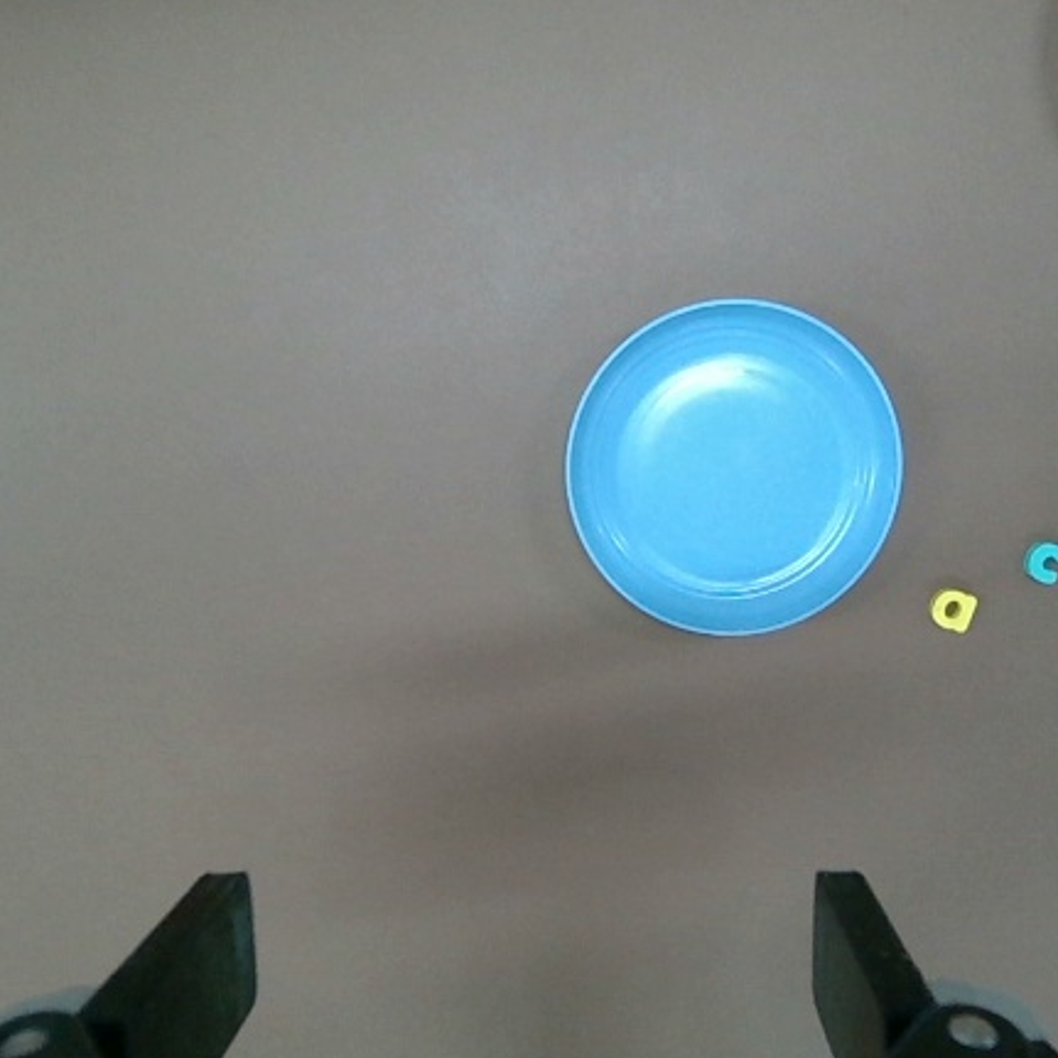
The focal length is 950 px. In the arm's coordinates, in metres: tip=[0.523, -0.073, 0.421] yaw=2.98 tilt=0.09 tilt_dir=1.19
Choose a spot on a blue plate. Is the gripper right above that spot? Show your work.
Blue plate: pixel (737, 467)
Spot straight below the gripper: (592, 520)
Error right in the image ≈ 0.088 m
Error up in the image ≈ 0.028 m
Image right, in the arm's axes = (cos(yaw), sin(yaw)) = (cos(2.98), sin(2.98)) = (-0.987, 0.161)
Image up, in the arm's axes = (-sin(yaw), cos(yaw)) = (-0.161, -0.987)
Move = error right · image right + error up · image up = 0.088 · (-0.987, 0.161) + 0.028 · (-0.161, -0.987) = (-0.091, -0.013) m
Target = tip + move = (0.523, -0.073) + (-0.091, -0.013) = (0.432, -0.086) m
Distance to move = √((-0.091)² + (-0.013)²) = 0.092 m
Lined up (within 0.02 m)? 0.092 ≥ 0.02, so no
